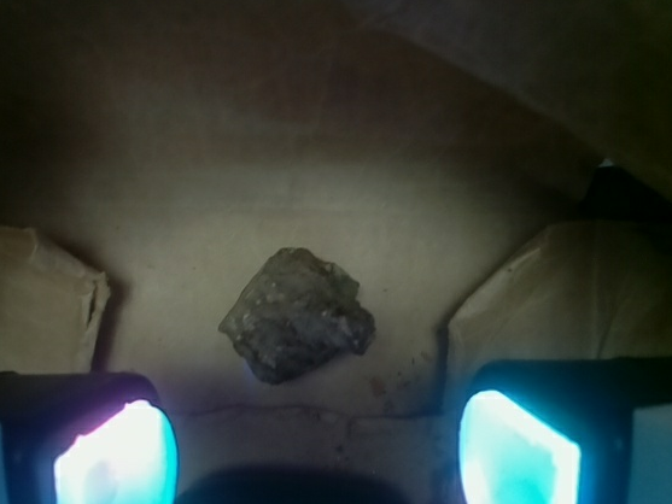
<question>Out of the surface at (85, 337) and the surface at (407, 403), which one is the farther away?</question>
<answer>the surface at (407, 403)</answer>
<question>For the surface at (373, 159) and the surface at (259, 288), how much farther from the camera is the first? A rough figure will do. Say it as you would aloud.</question>
<answer>two centimetres</answer>
<question>is the surface at (337, 135) further away than 20 centimetres from cam
(yes/no)</question>
<answer>no</answer>
<question>Determine whether the surface at (192, 421) is located at a distance greater than 27 centimetres from the camera. (yes/no)</question>
<answer>no</answer>
